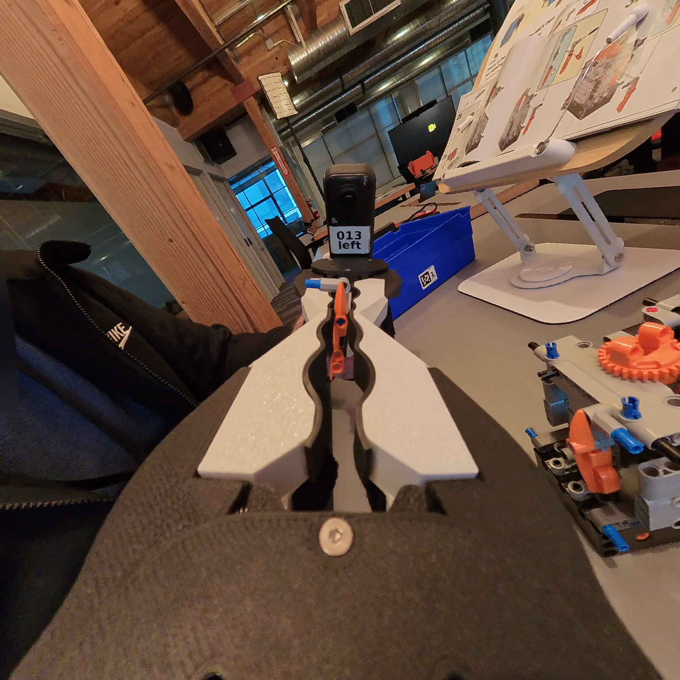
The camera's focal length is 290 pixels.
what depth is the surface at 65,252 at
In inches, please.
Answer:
13.1
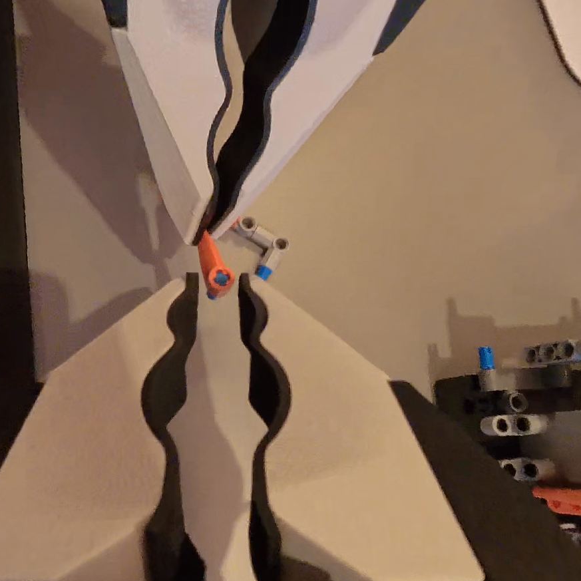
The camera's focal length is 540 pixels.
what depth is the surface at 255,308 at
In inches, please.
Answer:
4.7
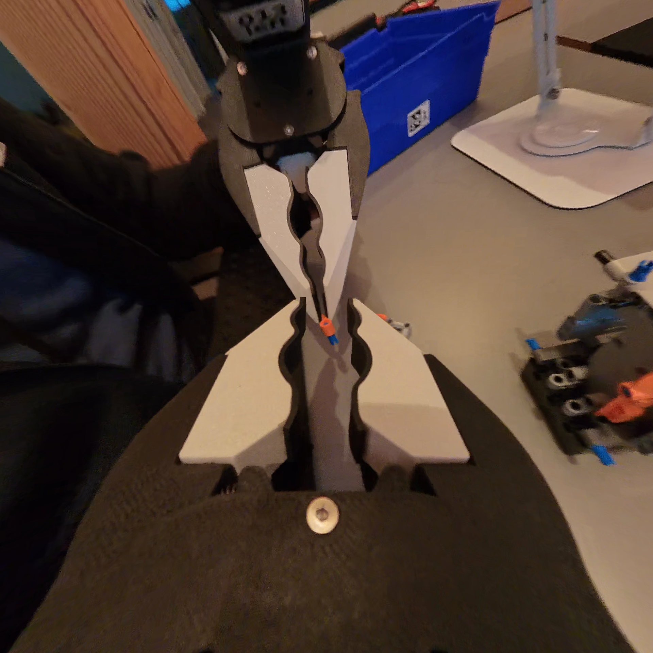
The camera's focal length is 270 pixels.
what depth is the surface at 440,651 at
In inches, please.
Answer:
1.4
